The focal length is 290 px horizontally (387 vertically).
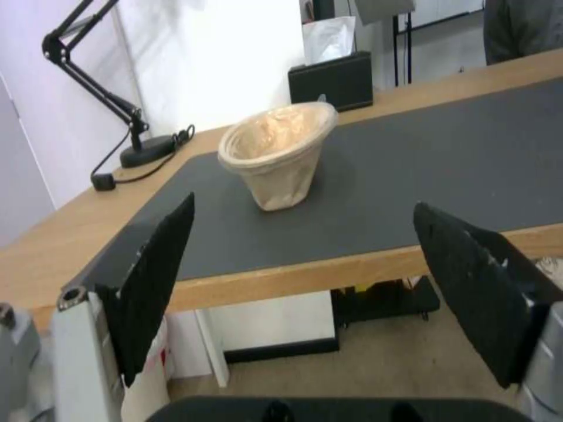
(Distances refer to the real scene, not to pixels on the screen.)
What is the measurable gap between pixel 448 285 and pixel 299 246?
0.651 feet

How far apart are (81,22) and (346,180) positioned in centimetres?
71.8

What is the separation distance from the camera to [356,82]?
2.220 ft

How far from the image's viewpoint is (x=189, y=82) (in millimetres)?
868

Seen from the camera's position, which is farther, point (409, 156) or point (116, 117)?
point (116, 117)

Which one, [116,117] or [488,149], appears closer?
[488,149]

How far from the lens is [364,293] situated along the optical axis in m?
1.297

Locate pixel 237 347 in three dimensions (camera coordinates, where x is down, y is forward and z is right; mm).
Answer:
(439, 1239, -191)

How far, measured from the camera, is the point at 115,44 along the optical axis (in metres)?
0.828

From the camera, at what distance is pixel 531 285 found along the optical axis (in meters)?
0.074

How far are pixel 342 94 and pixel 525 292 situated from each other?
66.3 centimetres

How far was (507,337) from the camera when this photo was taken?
7.7 cm

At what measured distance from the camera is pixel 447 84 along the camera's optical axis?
2.217 ft

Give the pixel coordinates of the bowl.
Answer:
[278,153]

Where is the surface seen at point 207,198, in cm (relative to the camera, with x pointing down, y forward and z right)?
(-1.7, 43.9, -11.3)

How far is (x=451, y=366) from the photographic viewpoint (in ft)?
3.419

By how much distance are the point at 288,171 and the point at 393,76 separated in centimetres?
282.2

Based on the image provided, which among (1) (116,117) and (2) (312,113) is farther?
(1) (116,117)
